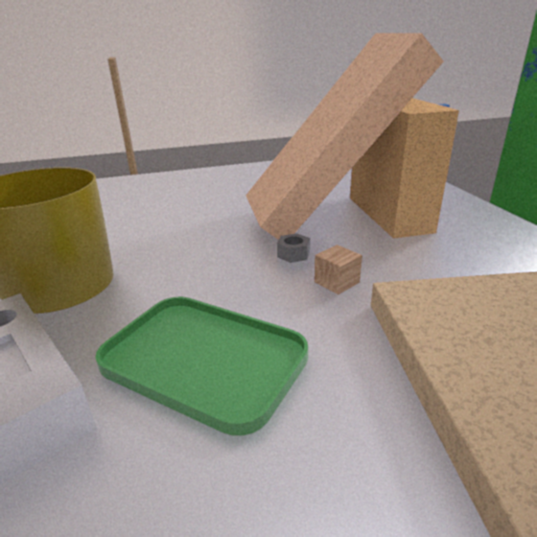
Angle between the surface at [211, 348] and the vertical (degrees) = 90
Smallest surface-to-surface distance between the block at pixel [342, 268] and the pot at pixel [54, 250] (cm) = 20
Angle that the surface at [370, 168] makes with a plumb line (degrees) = 0
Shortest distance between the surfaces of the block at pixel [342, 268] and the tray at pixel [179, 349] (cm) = 8
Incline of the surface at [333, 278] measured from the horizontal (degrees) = 90
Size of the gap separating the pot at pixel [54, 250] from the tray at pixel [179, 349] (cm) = 7
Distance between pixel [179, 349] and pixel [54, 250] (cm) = 14
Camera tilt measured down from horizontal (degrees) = 30
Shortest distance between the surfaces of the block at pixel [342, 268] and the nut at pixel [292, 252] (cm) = 4
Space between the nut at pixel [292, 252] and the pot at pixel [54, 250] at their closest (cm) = 17
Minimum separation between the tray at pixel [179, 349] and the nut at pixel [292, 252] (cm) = 11
